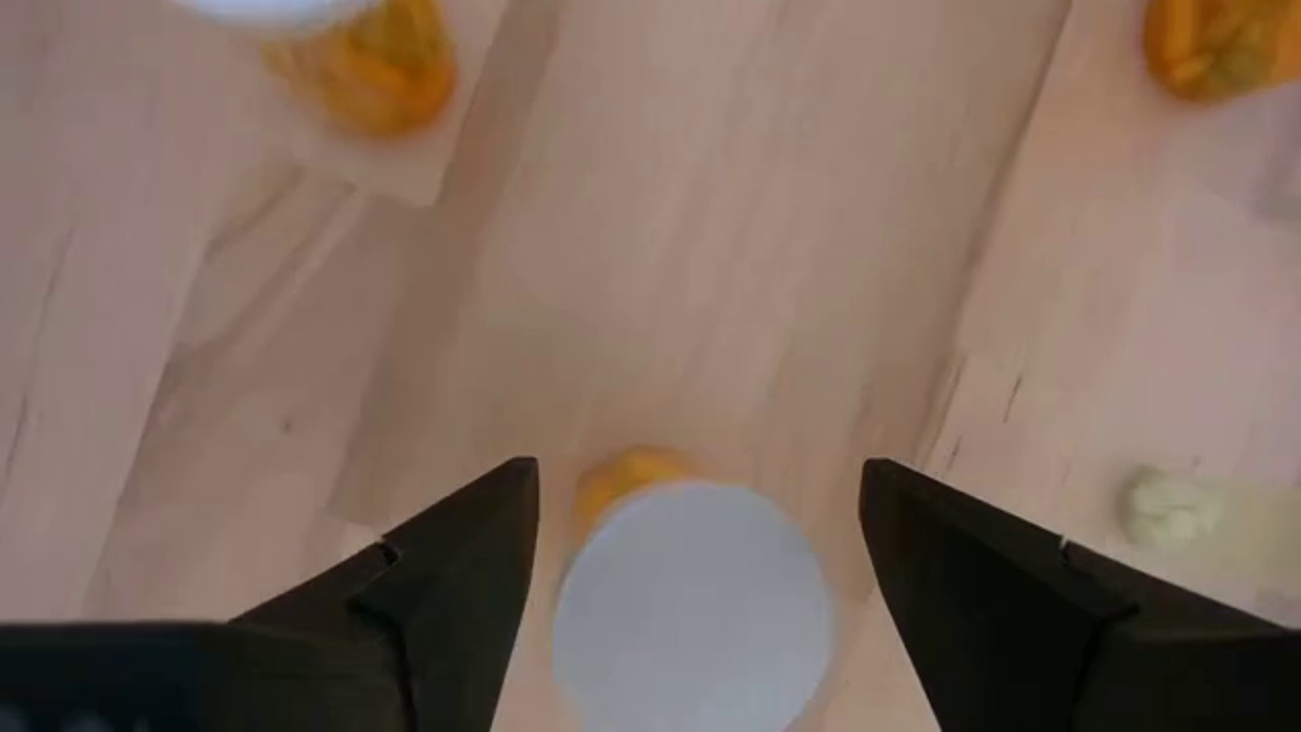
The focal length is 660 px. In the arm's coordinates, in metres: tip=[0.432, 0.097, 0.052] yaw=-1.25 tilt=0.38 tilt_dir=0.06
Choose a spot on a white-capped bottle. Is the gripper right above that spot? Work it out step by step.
White-capped bottle: at (692, 586)
Where the gripper would land: (712, 482)
Gap right in the picture ≈ -0.005 m
Gap up in the picture ≈ -0.013 m
Picture right, in the arm's axes = (cos(yaw), sin(yaw)) = (cos(-1.25), sin(-1.25)) = (0.315, -0.949)
Picture up, in the arm's axes = (-sin(yaw), cos(yaw)) = (0.949, 0.315)
Move = gap right × picture right + gap up × picture up = -0.005 × (0.315, -0.949) + (-0.013) × (0.949, 0.315) = (-0.014, 0.001) m
Target = tip + move = (0.432, 0.097) + (-0.014, 0.001) = (0.418, 0.098) m
Distance to move = √((-0.014)² + 0.001²) = 0.014 m
Lined up (within 0.02 m)? 0.014 < 0.02, so yes
